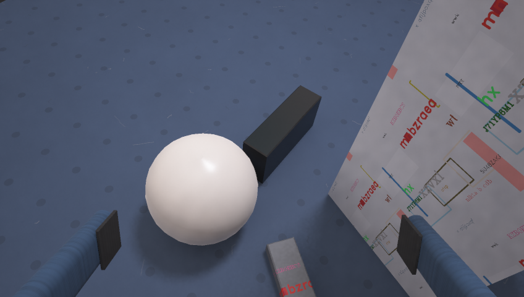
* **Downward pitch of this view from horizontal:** 53 deg
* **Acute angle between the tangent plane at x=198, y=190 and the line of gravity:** 55 deg
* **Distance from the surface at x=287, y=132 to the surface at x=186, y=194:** 93 millimetres
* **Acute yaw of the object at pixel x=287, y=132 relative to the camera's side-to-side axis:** 54 deg
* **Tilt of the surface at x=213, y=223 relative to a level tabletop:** 64 deg
